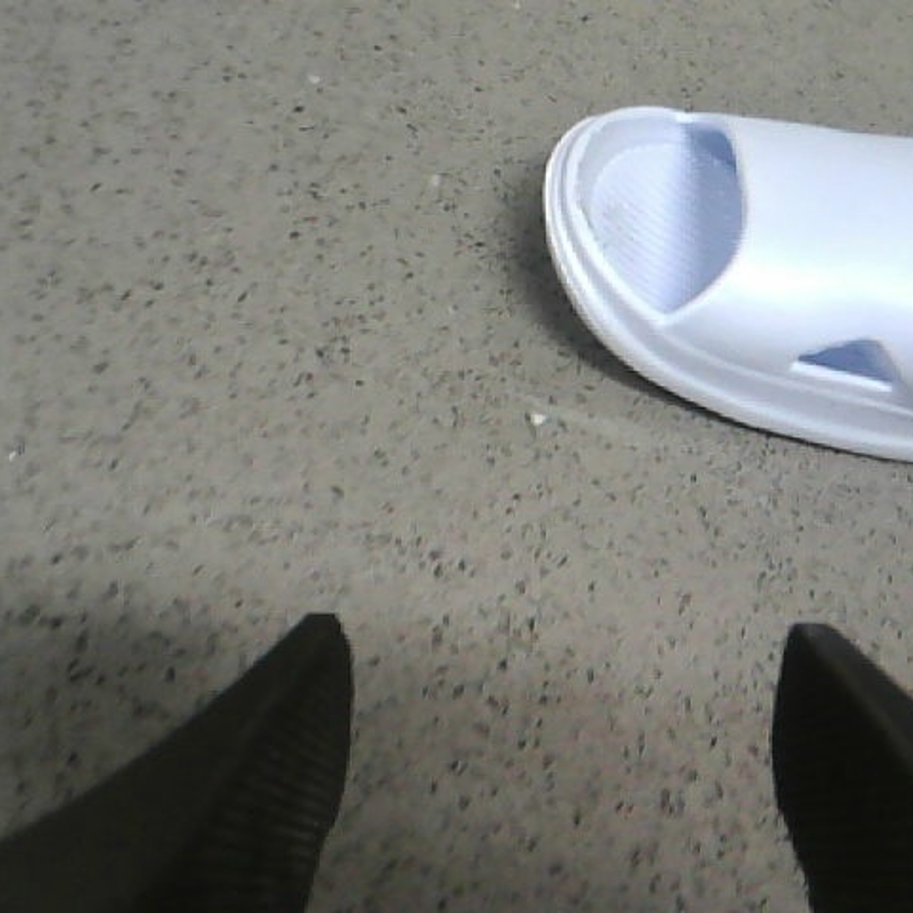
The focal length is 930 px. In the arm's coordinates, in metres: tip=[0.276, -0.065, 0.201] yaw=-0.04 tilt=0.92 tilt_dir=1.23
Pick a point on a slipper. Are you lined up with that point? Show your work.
Slipper: at (828, 286)
Where the gripper would land if lowered vertically: (390, 780)
Offset right in the picture ≈ 0.089 m
Offset up in the picture ≈ 0.122 m
Picture right, in the arm's axes = (cos(yaw), sin(yaw)) = (cos(-0.04), sin(-0.04)) = (0.999, -0.040)
Picture up, in the arm's axes = (-sin(yaw), cos(yaw)) = (0.040, 0.999)
Move = offset right × picture right + offset up × picture up = 0.089 × (0.999, -0.040) + 0.122 × (0.040, 0.999) = (0.094, 0.118) m
Target = tip + move = (0.276, -0.065) + (0.094, 0.118) = (0.370, 0.053) m
Distance to move = √(0.094² + 0.118²) = 0.151 m
Lined up (within 0.02 m)? 0.151 ≥ 0.02, so no
